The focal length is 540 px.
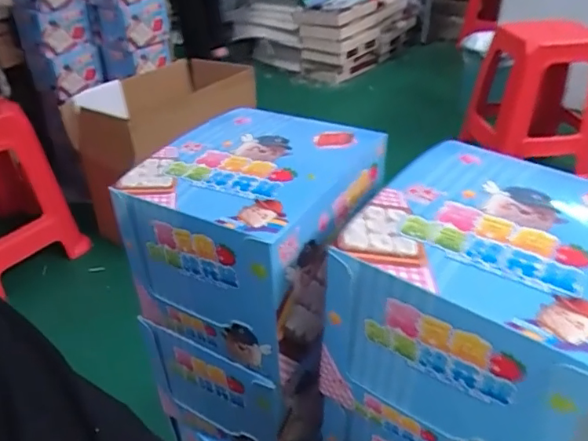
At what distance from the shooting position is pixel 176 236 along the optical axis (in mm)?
382

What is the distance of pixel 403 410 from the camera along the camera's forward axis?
33.9 centimetres

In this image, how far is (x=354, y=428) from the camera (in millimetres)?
401

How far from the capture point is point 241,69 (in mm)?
1654

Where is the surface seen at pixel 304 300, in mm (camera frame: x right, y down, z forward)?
(7, 58, 389)

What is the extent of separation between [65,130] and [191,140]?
145.6 cm

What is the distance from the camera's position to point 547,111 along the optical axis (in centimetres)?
186.0

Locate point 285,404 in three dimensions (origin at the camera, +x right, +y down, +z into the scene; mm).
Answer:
(-7, 149, 435)

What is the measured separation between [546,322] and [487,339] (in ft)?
0.09

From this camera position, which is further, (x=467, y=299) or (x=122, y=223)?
(x=122, y=223)

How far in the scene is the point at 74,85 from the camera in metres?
1.76

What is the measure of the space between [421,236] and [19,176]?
5.991ft

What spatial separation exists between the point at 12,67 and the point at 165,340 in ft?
5.47

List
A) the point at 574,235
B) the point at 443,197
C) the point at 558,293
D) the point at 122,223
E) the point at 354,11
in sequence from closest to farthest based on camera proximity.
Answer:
the point at 558,293, the point at 574,235, the point at 443,197, the point at 122,223, the point at 354,11

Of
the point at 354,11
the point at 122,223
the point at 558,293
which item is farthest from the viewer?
the point at 354,11

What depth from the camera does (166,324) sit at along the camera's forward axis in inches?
17.49

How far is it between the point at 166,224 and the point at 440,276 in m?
0.19

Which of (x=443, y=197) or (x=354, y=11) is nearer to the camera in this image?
(x=443, y=197)

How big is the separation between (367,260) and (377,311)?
0.108 feet

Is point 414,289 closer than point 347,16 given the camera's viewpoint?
Yes

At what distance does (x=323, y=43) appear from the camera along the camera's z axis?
7.959 ft

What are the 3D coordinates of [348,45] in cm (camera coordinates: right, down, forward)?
(23.4, -76.8, 240.3)

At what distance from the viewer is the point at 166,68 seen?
1.79 meters
